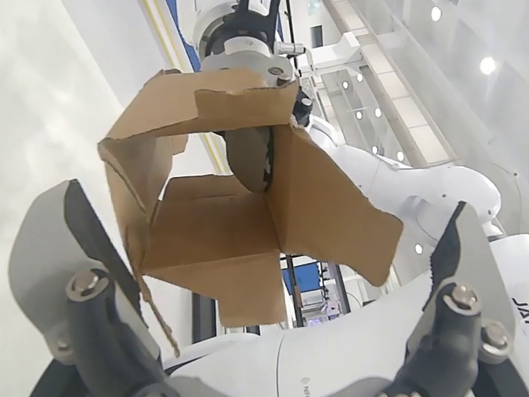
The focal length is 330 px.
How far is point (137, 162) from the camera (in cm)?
15.6
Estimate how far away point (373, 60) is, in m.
6.441
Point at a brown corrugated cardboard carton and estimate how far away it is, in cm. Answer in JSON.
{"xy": [216, 237], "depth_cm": 18.6}
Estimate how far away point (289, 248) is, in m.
0.177
